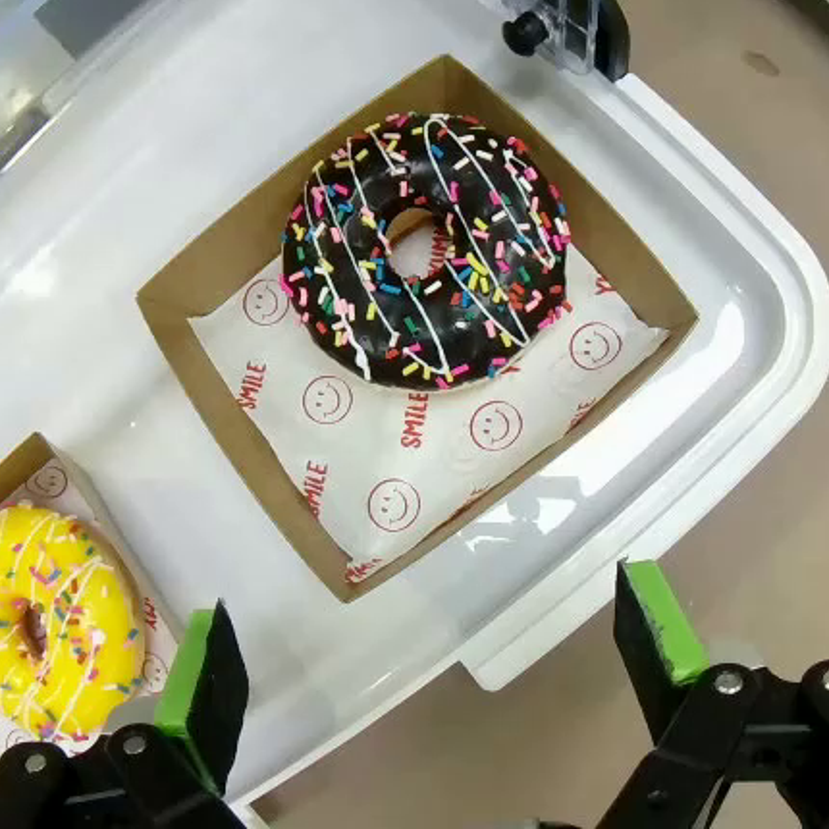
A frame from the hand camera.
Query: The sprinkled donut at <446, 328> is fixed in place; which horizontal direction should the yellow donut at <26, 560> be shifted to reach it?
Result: right
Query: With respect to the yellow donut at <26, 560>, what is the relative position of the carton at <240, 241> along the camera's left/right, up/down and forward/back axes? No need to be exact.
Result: right by 80 millimetres, then up by 114 millimetres, then forward by 13 millimetres
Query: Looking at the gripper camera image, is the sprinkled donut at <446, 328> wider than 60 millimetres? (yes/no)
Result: yes
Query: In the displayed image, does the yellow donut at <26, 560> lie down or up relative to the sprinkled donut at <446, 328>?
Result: down
